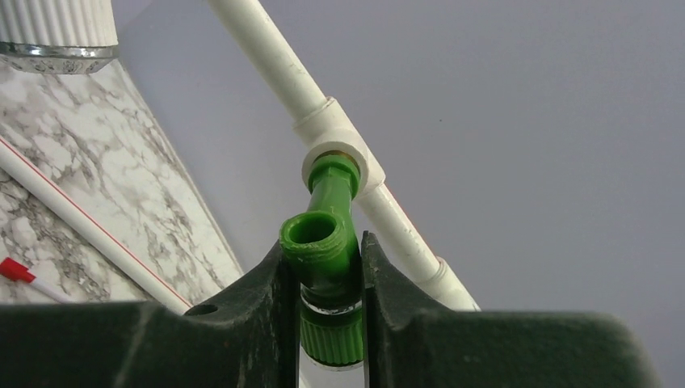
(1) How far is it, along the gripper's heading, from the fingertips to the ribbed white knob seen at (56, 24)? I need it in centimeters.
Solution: 2.3
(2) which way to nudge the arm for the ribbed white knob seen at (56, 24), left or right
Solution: left
